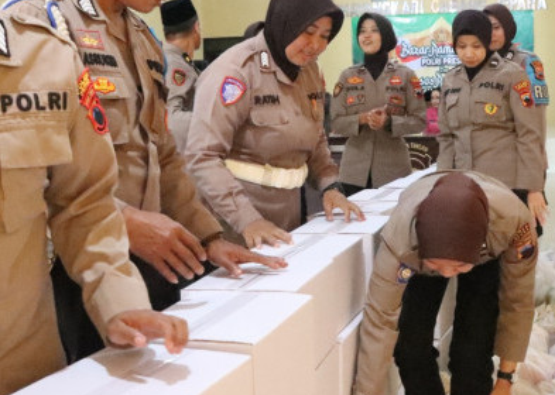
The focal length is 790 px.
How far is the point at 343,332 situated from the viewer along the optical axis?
179 cm

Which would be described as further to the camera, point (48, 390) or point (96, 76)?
point (96, 76)

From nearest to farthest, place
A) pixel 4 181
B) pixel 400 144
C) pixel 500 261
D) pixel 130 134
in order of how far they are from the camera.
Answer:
pixel 4 181
pixel 130 134
pixel 500 261
pixel 400 144

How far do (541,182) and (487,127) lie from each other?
0.34m

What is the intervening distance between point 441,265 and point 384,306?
0.58 feet

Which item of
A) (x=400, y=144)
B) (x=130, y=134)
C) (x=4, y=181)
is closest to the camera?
(x=4, y=181)

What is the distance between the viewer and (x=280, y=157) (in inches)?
83.6

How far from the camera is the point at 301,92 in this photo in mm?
2170

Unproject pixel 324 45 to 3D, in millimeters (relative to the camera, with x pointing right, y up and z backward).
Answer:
(127, 415, -2123)

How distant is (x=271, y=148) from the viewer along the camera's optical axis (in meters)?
2.08

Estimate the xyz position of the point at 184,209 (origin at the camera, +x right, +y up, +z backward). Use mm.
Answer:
(-187, -23, -1620)

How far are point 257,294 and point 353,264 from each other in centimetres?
48

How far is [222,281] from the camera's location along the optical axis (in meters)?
1.59

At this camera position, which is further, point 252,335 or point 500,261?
point 500,261

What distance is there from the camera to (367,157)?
391 cm

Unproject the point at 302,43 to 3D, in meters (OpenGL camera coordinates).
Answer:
(0.07, 0.41, -2.07)

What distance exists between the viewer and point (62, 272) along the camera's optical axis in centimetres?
139

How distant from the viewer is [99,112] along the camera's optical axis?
1.12 metres

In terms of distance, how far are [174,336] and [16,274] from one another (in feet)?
0.70

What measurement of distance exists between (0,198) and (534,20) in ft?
41.7

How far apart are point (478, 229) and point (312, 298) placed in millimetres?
437

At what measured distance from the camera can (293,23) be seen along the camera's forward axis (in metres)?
2.04

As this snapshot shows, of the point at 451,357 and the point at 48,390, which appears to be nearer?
the point at 48,390
